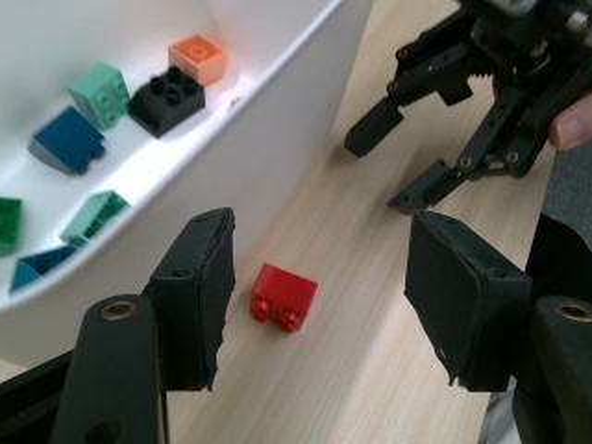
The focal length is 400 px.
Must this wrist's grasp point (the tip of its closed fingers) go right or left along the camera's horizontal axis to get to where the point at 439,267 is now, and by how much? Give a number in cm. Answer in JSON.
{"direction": "right", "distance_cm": 2.4}

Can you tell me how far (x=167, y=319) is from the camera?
74 mm

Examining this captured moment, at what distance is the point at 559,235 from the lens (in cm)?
37.0

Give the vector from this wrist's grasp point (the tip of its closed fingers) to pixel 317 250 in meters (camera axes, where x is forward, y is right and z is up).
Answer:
(0.147, 0.006, -0.011)

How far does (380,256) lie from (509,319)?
19.1cm

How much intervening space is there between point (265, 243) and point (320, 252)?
0.119 feet

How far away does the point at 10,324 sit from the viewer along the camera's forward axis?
89 millimetres

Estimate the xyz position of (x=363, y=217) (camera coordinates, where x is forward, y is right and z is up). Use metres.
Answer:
(0.278, 0.046, 0.003)

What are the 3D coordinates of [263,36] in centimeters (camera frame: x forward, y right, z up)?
(29.3, -2.4, 13.6)

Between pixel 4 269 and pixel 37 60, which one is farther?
pixel 37 60

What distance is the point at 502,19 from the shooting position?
0.619ft

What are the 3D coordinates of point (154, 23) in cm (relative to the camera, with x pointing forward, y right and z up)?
(30.1, -10.7, 15.1)

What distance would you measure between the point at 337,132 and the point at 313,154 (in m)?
0.045

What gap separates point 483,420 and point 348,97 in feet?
0.826

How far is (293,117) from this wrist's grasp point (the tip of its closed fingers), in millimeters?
80

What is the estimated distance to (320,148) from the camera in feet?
0.964

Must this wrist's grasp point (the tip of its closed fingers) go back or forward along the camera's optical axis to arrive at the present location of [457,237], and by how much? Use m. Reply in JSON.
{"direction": "back", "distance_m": 0.026}

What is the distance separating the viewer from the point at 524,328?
0.074m

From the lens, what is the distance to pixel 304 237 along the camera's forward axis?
26.4 cm

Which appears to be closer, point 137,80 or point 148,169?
point 148,169

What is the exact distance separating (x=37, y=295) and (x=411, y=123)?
0.302 m

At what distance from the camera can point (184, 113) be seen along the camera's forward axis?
286mm

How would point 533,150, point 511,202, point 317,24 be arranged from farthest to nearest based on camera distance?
1. point 511,202
2. point 533,150
3. point 317,24

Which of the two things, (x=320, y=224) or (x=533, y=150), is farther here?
(x=320, y=224)

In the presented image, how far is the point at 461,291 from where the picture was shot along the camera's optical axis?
0.257 ft

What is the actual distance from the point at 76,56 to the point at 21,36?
4.0 cm

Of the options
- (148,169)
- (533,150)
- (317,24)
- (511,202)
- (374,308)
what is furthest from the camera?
(511,202)
